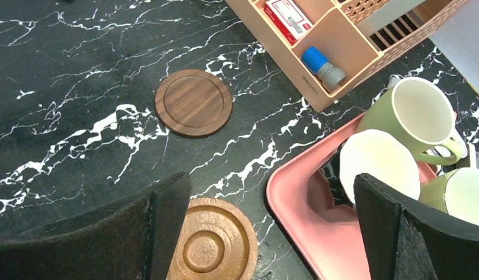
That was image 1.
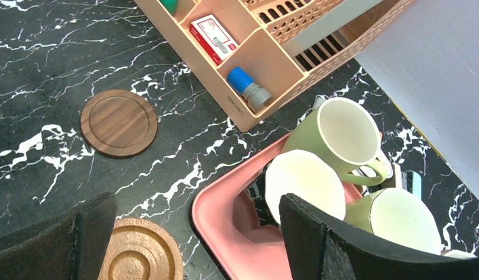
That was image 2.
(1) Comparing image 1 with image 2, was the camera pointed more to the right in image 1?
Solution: No
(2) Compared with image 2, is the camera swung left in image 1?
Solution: Yes
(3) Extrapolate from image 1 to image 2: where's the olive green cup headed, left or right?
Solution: Left
